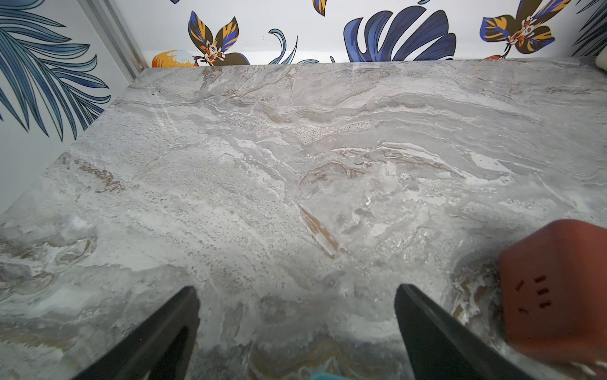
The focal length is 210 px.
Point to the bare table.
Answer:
(295, 147)

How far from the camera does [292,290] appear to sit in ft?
0.487

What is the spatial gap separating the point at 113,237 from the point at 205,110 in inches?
6.90

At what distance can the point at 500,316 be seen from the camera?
0.452 feet

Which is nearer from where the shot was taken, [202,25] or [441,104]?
[441,104]

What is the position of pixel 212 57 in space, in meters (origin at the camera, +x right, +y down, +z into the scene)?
(-0.164, -0.217, 0.404)

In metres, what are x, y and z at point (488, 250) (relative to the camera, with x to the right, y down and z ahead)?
(0.145, 0.051, 0.162)

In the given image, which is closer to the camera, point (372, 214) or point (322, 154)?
point (372, 214)

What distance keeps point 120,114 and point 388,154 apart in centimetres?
35.5

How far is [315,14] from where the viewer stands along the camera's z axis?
0.351 m

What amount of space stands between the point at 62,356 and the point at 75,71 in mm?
370

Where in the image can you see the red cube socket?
[555,285]

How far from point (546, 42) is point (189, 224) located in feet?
1.930

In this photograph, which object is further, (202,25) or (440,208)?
(202,25)

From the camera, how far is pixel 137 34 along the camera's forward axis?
38.9 centimetres

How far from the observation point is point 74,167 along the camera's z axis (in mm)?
233

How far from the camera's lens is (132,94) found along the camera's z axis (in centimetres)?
32.9

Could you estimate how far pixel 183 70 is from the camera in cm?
36.8

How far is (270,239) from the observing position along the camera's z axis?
0.173m
